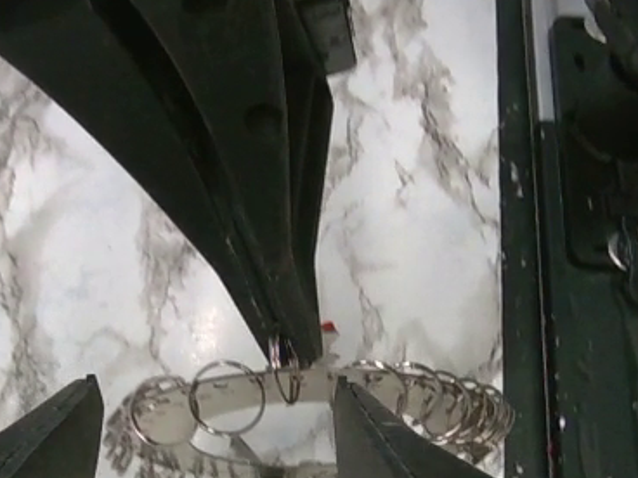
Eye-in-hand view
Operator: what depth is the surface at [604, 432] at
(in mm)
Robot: 372
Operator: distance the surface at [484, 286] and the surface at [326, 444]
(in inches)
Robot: 5.3
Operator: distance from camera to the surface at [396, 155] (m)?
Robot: 0.457
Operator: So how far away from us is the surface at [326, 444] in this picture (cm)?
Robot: 35.7
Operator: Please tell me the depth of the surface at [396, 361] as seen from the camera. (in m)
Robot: 0.384
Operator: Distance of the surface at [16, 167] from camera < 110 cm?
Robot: yep
